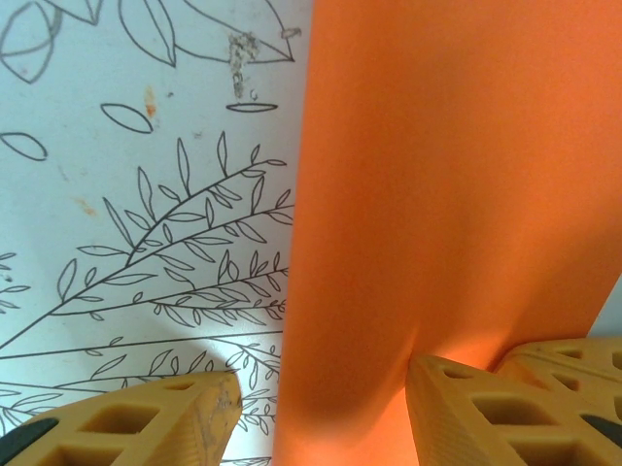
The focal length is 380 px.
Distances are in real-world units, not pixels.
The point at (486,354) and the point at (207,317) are 72 mm apart.
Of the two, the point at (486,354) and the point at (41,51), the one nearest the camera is the point at (41,51).
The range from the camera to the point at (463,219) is 77 mm.
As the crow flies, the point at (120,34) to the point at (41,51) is 11 mm.
